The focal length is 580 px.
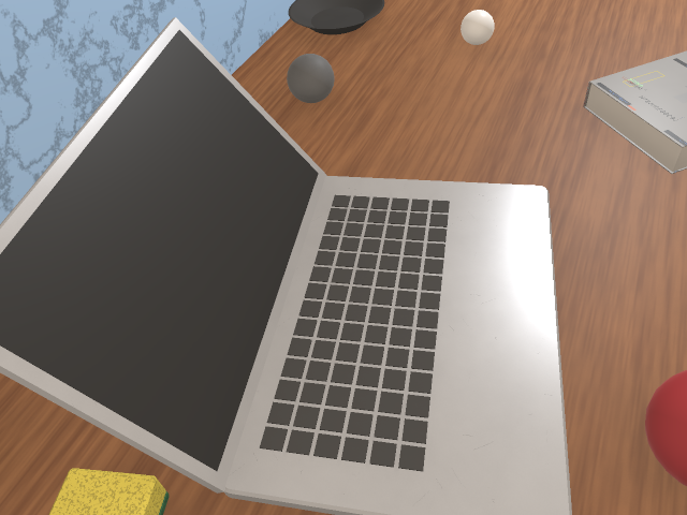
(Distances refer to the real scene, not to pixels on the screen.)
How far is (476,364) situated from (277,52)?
1.848ft

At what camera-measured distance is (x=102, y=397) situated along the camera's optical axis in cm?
33.9

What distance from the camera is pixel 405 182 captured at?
1.891 feet

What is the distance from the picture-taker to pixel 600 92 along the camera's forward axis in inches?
24.63

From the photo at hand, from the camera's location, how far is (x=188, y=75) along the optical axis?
1.599 feet

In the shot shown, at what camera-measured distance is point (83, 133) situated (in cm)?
39.0

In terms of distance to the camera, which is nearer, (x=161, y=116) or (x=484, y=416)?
(x=484, y=416)

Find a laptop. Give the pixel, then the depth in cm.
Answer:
(287, 309), 48.0 cm

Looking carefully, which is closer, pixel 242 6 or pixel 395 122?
pixel 395 122

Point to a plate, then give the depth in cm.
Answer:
(334, 14), 87.0 cm

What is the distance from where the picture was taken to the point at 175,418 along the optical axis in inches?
14.60

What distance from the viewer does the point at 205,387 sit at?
0.396 metres

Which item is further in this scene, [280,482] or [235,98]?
[235,98]

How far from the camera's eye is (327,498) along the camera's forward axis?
1.218 ft

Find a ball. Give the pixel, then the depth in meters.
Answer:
[310,78], 0.673 meters

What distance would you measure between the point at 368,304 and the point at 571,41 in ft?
1.665

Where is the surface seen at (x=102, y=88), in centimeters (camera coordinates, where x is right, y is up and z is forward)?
(-39.1, 27.4, 94.8)

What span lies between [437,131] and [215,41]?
0.710 meters

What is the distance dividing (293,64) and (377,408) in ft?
1.426

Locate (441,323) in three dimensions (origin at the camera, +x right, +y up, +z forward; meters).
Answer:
(0.077, -0.051, 0.456)
